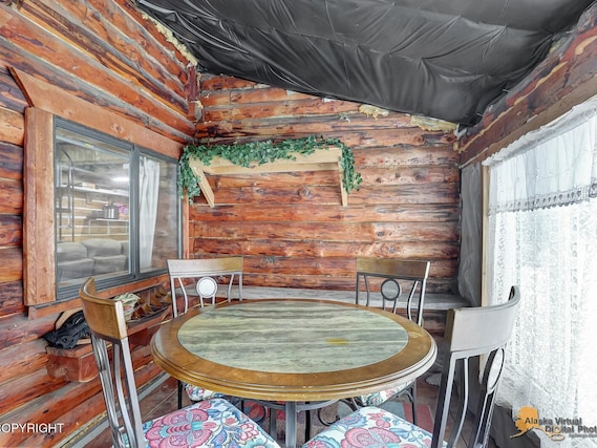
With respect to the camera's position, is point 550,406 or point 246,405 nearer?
point 550,406

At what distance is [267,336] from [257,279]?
80.6 inches

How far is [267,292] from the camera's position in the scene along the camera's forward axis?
9.94 ft

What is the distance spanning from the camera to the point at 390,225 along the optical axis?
3097mm

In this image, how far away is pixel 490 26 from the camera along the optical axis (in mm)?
1568

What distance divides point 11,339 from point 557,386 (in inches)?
110

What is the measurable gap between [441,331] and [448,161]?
5.40 feet

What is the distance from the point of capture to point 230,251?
342 cm

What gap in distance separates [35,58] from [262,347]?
2060mm

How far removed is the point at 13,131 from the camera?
1.62 meters

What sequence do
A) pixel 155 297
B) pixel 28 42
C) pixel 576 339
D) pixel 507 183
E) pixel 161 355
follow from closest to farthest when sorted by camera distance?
pixel 161 355, pixel 576 339, pixel 28 42, pixel 507 183, pixel 155 297

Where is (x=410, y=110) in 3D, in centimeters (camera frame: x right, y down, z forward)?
(103, -105, 288)

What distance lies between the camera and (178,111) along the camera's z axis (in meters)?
3.21

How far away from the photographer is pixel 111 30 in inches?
89.0

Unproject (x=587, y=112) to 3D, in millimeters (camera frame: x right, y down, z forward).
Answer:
(1167, -451, 1294)

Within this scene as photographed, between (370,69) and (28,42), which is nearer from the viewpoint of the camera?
(28,42)

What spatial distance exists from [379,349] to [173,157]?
274cm

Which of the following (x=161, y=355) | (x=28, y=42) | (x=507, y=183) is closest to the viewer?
(x=161, y=355)

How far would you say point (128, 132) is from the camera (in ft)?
7.94

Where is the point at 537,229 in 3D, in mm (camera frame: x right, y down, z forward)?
(1294, 29, 1720)

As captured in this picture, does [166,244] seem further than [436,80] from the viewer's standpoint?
Yes

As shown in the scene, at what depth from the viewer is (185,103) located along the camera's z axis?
3328 mm

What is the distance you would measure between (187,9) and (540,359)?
3341 mm
